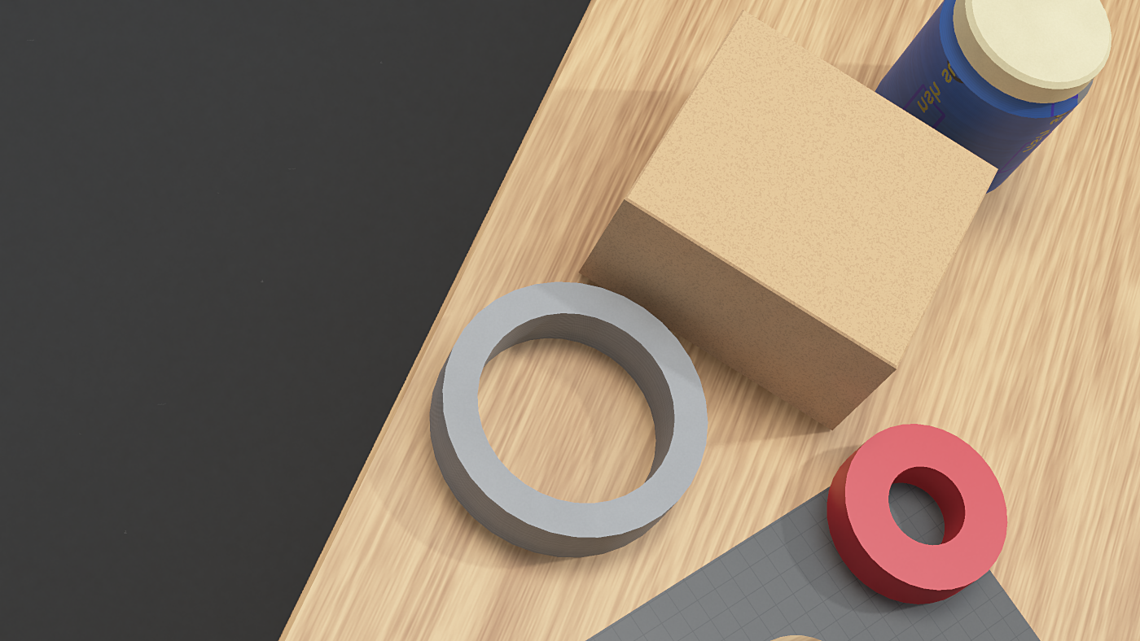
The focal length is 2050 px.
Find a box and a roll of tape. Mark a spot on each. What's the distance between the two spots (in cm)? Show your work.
Box: at (792, 223), depth: about 77.2 cm
Roll of tape: at (614, 338), depth: about 79.0 cm
Difference across the image: about 8.0 cm
Depth difference = 79.0 - 77.2 = 1.8 cm
Total distance = sqrt(difference across the image^2 + depth difference^2) = sqrt(8.0^2 + 1.8^2) = 8.2 cm
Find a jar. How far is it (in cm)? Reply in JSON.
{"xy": [1000, 72], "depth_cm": 79.4}
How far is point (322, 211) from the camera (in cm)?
159.8
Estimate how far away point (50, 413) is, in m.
1.474
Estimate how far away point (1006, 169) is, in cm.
85.4
